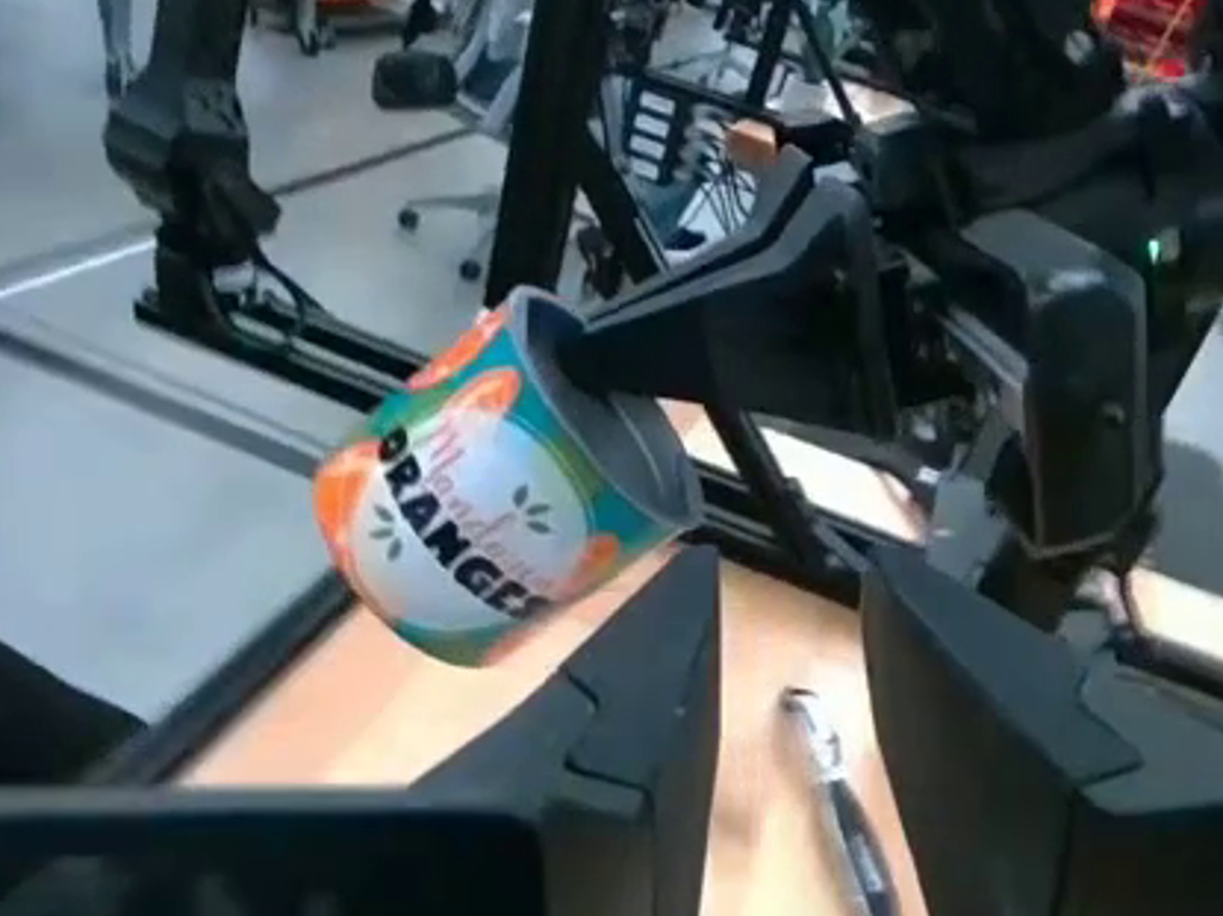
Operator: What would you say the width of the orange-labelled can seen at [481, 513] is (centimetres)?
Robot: 7.4 cm
